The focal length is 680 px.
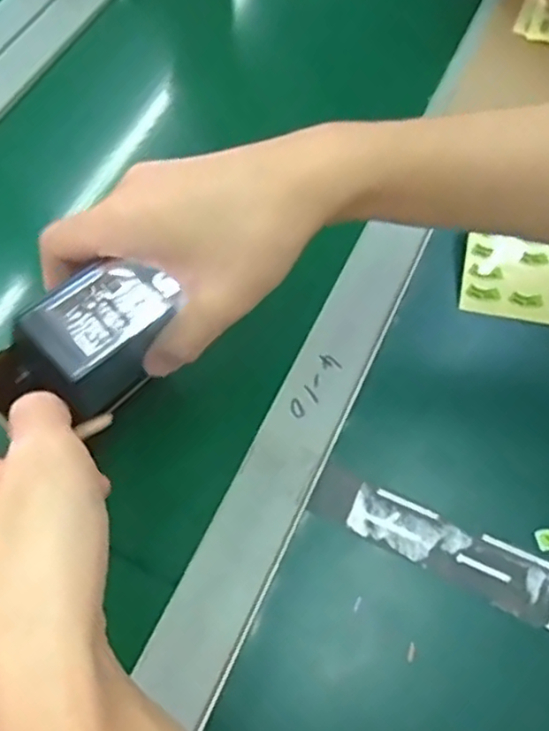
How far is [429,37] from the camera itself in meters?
1.115

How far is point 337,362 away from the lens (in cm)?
42.3

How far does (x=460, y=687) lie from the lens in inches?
13.54

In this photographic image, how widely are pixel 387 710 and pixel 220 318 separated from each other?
208 millimetres

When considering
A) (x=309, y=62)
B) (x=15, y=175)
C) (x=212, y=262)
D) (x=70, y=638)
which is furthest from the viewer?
(x=309, y=62)

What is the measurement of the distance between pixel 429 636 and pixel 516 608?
4.9 centimetres

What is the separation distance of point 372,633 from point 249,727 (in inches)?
2.97

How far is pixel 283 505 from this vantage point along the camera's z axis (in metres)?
0.377

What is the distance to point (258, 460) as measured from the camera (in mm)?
390

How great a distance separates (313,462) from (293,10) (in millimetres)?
1208

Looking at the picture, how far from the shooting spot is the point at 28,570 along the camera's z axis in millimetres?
209

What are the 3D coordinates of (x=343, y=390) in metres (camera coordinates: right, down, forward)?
(0.041, 0.015, 0.413)

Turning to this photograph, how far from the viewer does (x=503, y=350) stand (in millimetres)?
455

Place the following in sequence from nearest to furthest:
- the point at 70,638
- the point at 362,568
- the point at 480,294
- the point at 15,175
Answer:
1. the point at 70,638
2. the point at 362,568
3. the point at 480,294
4. the point at 15,175

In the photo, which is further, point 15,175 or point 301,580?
point 15,175

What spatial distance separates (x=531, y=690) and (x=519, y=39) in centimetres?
48.5

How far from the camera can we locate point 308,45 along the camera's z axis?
4.544ft

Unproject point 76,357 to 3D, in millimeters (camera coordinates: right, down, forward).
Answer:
(-85, -3, 290)

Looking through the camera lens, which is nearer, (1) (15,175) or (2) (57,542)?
(2) (57,542)

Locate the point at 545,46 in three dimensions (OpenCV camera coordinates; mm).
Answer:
(218, -258, 557)

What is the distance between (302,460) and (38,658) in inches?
8.21

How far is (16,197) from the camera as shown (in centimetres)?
76.3

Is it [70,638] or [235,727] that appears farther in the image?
[235,727]
